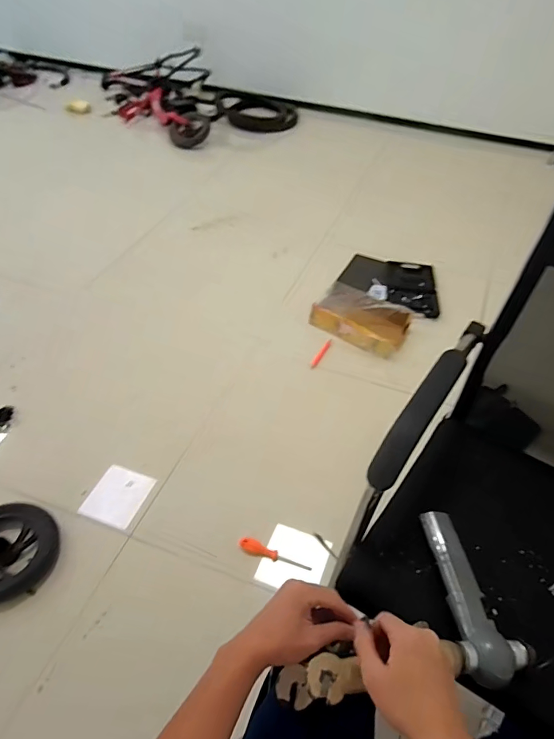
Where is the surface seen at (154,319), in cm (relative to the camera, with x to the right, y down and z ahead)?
(-41.5, -16.7, 161.4)

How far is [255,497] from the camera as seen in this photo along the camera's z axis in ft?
4.131

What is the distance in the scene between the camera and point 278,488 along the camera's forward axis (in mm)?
1280

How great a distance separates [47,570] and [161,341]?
77.5 cm

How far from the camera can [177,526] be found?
1.215m

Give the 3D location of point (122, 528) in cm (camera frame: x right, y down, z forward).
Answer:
(-41.7, 43.7, 121.0)

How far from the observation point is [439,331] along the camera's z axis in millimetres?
1729

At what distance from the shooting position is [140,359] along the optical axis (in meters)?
1.559

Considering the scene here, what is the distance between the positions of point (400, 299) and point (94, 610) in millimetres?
1525

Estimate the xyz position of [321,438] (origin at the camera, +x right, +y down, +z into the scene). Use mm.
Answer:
(138, 209, 1322)

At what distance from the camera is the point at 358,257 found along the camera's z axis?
2.084 meters

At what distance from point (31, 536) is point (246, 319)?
0.991 m

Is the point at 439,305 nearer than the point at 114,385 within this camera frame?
No

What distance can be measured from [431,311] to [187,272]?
997 mm

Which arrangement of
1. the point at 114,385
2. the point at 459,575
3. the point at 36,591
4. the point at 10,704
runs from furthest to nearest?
the point at 114,385, the point at 36,591, the point at 10,704, the point at 459,575

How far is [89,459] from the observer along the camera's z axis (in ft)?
4.689

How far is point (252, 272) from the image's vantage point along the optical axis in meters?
2.010

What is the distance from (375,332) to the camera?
1.653 m

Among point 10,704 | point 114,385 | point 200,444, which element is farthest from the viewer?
point 114,385

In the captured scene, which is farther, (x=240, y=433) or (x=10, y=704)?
(x=240, y=433)

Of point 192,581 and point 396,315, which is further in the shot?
point 396,315

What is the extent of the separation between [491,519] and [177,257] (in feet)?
5.260

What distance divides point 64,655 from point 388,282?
1706mm
